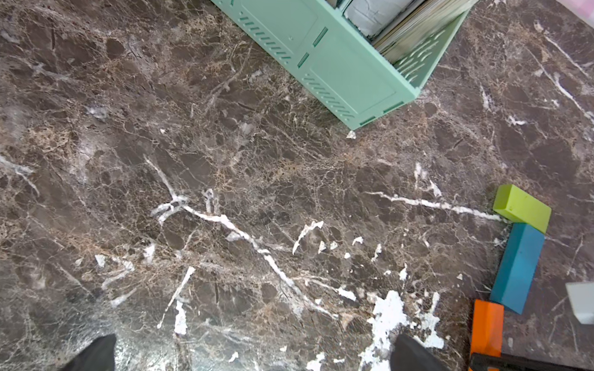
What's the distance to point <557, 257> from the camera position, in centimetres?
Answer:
40 cm
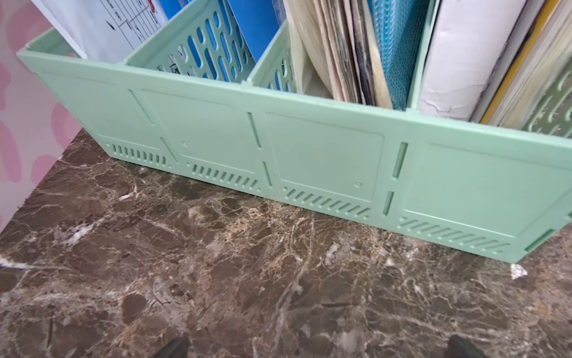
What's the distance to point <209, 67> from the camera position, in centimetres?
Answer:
23 cm
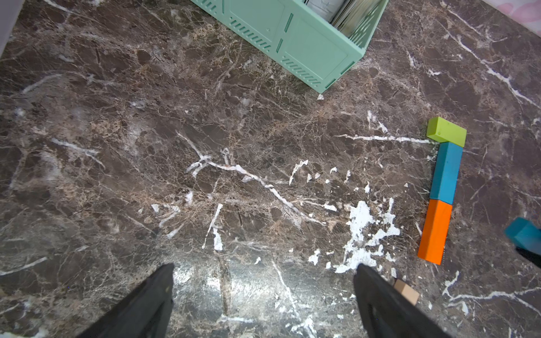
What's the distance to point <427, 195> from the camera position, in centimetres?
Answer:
31 cm
